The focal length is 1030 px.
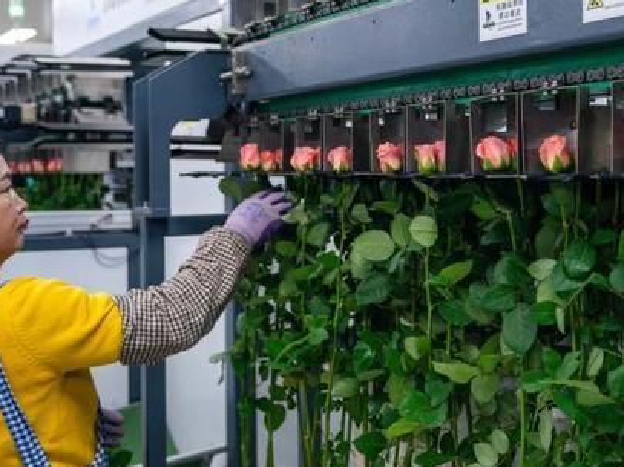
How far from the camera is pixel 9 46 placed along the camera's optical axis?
287 inches

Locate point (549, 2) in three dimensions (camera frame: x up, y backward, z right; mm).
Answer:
(282, -1257, 291)

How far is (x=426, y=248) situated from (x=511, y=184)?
0.51ft

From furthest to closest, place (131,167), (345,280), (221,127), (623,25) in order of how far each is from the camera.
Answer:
(131,167)
(221,127)
(345,280)
(623,25)

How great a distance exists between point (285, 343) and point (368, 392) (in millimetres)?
176

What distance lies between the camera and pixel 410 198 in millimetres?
1689

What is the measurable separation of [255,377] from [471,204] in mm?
1059

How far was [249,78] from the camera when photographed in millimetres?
2022

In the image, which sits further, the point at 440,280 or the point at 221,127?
the point at 221,127

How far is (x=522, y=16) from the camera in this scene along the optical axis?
1.30 metres

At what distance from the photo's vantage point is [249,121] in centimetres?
206

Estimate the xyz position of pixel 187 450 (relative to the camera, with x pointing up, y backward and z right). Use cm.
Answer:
(-67, -317, -38)

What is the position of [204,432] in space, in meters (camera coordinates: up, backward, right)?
(-0.61, -3.12, -0.33)

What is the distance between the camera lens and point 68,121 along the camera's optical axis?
4266 millimetres

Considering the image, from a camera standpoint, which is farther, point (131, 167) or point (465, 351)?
point (131, 167)

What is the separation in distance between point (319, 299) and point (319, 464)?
0.36 m

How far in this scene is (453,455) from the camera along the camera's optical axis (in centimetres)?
151

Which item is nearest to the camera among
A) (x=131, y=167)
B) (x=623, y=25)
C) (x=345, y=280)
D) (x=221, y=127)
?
(x=623, y=25)

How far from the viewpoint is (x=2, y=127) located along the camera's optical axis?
4108mm

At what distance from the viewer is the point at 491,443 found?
4.65 ft

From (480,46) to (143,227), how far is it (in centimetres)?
97

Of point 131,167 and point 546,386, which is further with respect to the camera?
point 131,167

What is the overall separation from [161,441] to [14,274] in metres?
1.06
